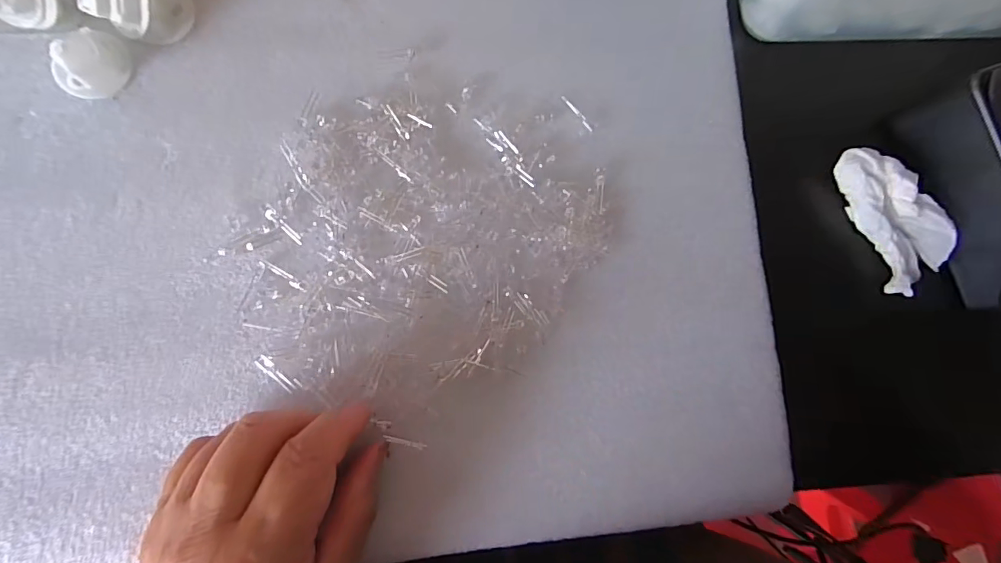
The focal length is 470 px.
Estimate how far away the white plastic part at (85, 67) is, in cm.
21.7
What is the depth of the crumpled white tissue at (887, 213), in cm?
26.5
